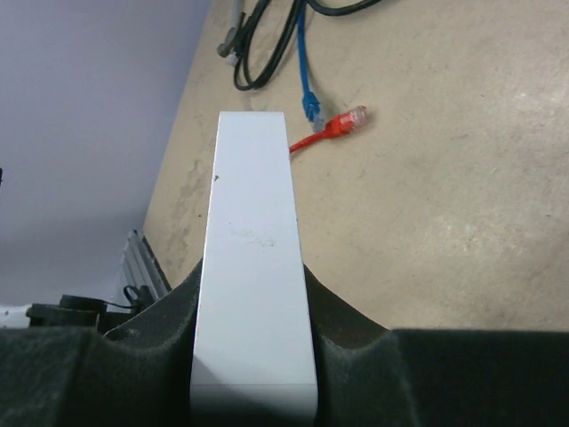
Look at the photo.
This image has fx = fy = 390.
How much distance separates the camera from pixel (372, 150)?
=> 26.1 centimetres
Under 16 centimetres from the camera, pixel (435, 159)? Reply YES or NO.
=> NO
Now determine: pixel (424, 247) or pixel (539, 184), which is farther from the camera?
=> pixel (424, 247)
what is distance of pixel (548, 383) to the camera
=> 3.3 centimetres
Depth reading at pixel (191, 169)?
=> 55.2 centimetres
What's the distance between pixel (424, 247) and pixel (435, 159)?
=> 4.9 centimetres
